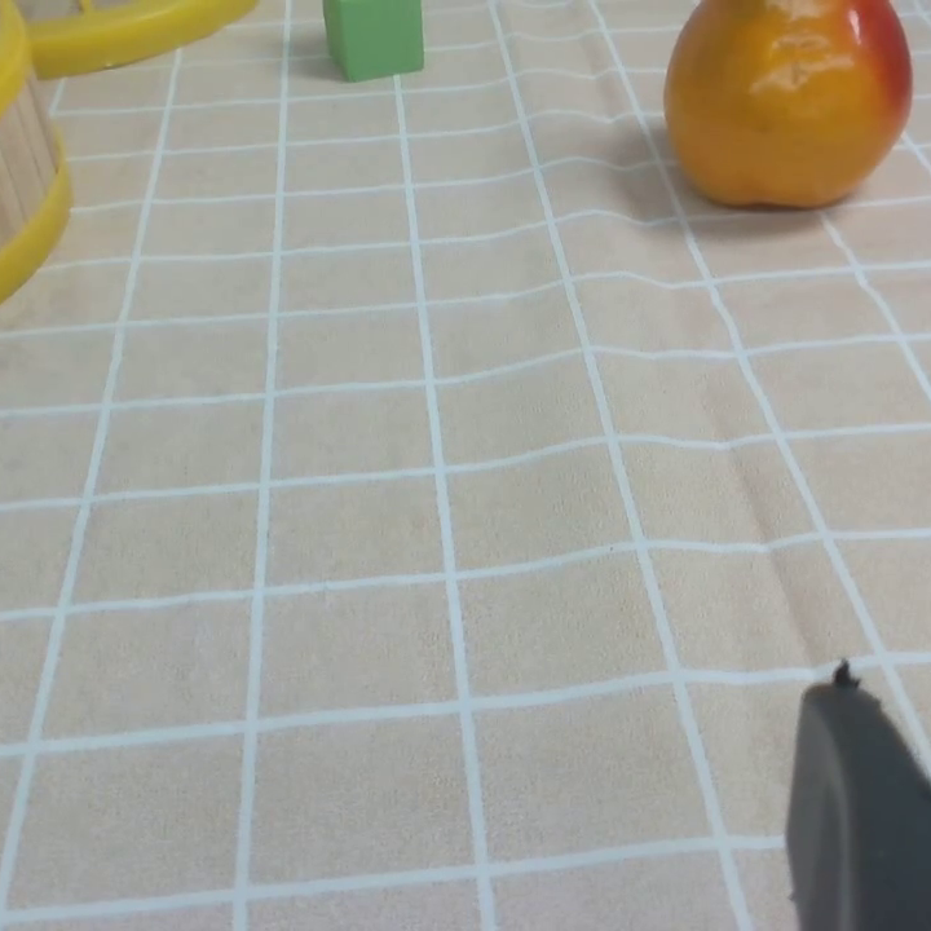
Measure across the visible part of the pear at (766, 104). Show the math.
Physical span ≈ 7.9 cm
Endpoints: (663, 104), (910, 104)
Apparent span = 910 - 663 = 247 px
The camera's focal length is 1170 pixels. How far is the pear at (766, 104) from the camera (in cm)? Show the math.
Depth = focal length * physical span / apparent span = 1170 * 7.9 / 247 = 37.4 cm
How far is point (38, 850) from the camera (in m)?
0.242
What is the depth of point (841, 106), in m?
0.374
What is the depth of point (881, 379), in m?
0.340
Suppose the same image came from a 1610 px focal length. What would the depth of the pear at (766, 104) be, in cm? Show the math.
Depth = focal length * physical span / apparent span = 1610 * 7.9 / 247 = 51.5 cm
